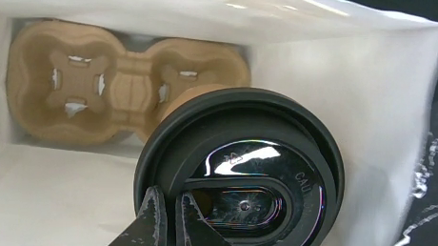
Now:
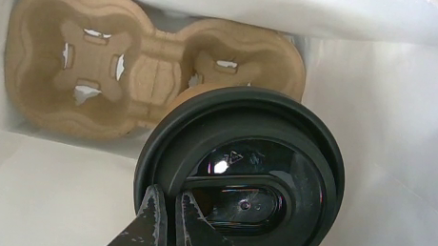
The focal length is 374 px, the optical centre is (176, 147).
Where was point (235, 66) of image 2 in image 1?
[195, 74]
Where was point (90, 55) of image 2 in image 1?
[75, 77]
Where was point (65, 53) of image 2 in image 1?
[54, 77]
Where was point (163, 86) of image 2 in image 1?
[137, 95]
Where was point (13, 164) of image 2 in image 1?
[24, 167]
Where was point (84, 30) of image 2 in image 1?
[68, 57]
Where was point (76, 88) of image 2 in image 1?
[66, 105]
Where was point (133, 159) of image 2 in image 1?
[122, 159]
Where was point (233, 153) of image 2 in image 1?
moved
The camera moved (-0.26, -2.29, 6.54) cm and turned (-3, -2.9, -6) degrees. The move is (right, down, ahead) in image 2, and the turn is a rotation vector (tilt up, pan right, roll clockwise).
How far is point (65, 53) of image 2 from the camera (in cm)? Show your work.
In image 1: (54, 77)
Lens distortion: small
Corrected for the turn = (54, 77) rotated by (3, 2.9, 6) degrees = (82, 46)
Parallax in x = 82 - 65 = 17 px
Pixels from centre = 82 - 176 = -94 px
Depth = (focal length * move right - pixels from centre * move ahead) / parallax = (374 * (-0.26) - (-94) * 6.54) / 17 = (-97.24 - (-614.76)) / 17 = 517.52 / 17 = 30.4 cm
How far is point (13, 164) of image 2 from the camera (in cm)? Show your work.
In image 1: (24, 167)
Lens distortion: small
Corrected for the turn = (24, 167) rotated by (3, 2.9, 6) degrees = (45, 133)
Parallax in x = 45 - 13 = 32 px
Pixels from centre = 45 - 176 = -131 px
Depth = (focal length * move right - pixels from centre * move ahead) / parallax = (374 * (-0.26) - (-131) * 6.54) / 32 = (-97.24 - (-856.74)) / 32 = 759.5 / 32 = 23.7 cm
